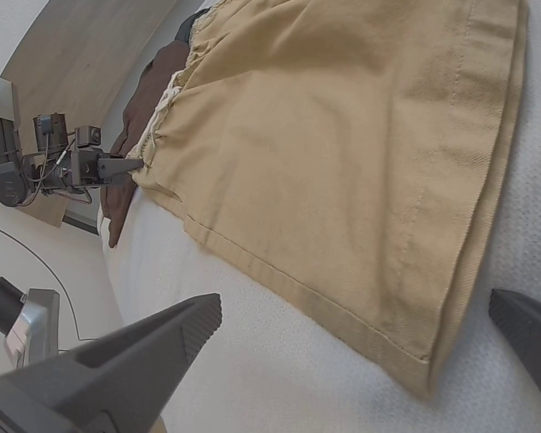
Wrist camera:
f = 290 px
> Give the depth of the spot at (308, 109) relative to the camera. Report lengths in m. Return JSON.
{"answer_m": 0.177}
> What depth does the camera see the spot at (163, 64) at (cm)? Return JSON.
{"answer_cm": 56.1}
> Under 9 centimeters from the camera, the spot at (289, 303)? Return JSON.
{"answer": false}
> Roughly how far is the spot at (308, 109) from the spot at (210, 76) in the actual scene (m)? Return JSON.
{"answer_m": 0.188}
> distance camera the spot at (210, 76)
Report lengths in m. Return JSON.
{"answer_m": 0.312}
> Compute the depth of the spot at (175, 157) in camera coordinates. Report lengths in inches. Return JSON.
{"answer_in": 13.3}
